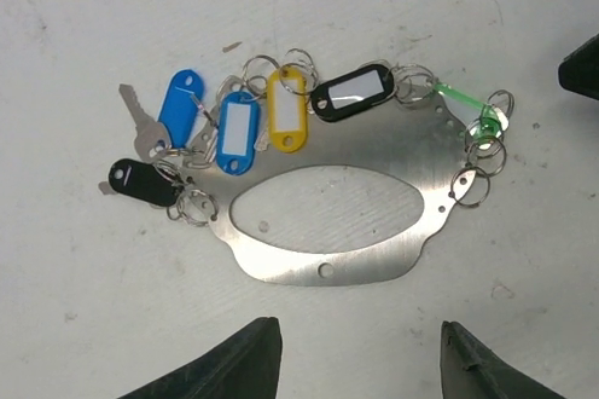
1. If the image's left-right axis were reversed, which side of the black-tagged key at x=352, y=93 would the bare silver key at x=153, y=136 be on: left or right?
Right
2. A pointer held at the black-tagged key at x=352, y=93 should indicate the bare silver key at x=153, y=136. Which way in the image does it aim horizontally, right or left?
Left
